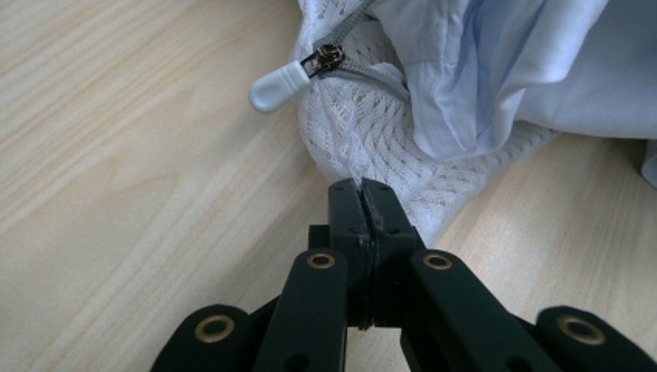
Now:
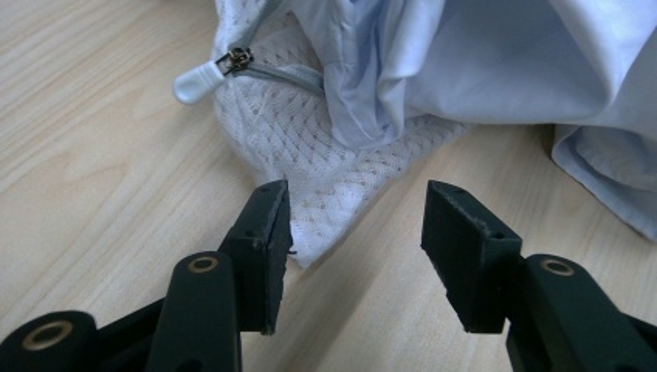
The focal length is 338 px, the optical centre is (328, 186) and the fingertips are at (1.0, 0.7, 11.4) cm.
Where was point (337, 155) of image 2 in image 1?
[411, 171]
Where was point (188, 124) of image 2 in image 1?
[242, 131]
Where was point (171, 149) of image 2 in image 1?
[225, 158]
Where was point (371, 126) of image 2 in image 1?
[468, 135]
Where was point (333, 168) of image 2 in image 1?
[409, 185]
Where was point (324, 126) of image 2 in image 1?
[399, 134]
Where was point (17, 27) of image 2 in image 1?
[61, 18]
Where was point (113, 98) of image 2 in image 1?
[163, 98]
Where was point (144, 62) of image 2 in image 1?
[195, 59]
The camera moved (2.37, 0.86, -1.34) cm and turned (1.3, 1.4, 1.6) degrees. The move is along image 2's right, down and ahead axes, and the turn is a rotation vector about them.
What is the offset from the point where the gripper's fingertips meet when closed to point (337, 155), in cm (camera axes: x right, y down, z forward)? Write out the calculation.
Same point in image 1: (411, 171)
Lens distortion: small
With the camera's turn undone = (411, 171) rotated by (-1.3, -1.4, -1.6) degrees = (402, 177)
Shift in x = 402 - 337 = 65 px
Pixels from centre = 402 - 328 = 74 px
Depth = (focal length * move right - pixels from centre * move ahead) / shift = (338 * 2.37 - 74 * (-1.34)) / 65 = (801.06 - (-99.16)) / 65 = 900.22 / 65 = 13.8 cm
Right of the camera = (x - centre x) * depth / focal length = (337 - 328) * 13.8 / 338 = 0.4 cm
Down from the camera = (y - centre y) * depth / focal length = (155 - 186) * 13.8 / 338 = -1.3 cm
Offset = (right, down, depth) - fingertips = (0.4, -1.3, 13.8) - (1.0, 0.7, 11.4) = (-0.6, -2.0, 2.4) cm
Between the fingers? no
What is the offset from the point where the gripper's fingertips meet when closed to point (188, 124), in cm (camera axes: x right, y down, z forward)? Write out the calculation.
Same point in image 1: (242, 131)
Lens distortion: small
With the camera's turn undone = (242, 131) rotated by (-1.3, -1.4, -1.6) degrees = (232, 141)
Shift in x = 232 - 188 = 44 px
Pixels from centre = 232 - 328 = -96 px
Depth = (focal length * move right - pixels from centre * move ahead) / shift = (338 * 2.37 - (-96) * (-1.34)) / 44 = (801.06 - 128.64) / 44 = 672.42 / 44 = 15.3 cm
Right of the camera = (x - centre x) * depth / focal length = (188 - 328) * 15.3 / 338 = -6.3 cm
Down from the camera = (y - centre y) * depth / focal length = (124 - 186) * 15.3 / 338 = -2.8 cm
Offset = (right, down, depth) - fingertips = (-6.3, -2.8, 15.3) - (1.0, 0.7, 11.4) = (-7.3, -3.5, 3.9) cm
Between the fingers? no
